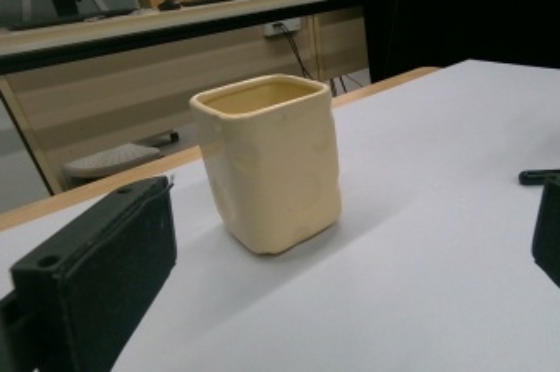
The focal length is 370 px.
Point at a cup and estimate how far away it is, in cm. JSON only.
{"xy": [267, 162], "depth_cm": 23.3}
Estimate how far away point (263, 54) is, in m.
1.618
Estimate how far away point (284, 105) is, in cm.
22.4
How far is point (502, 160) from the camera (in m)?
0.357
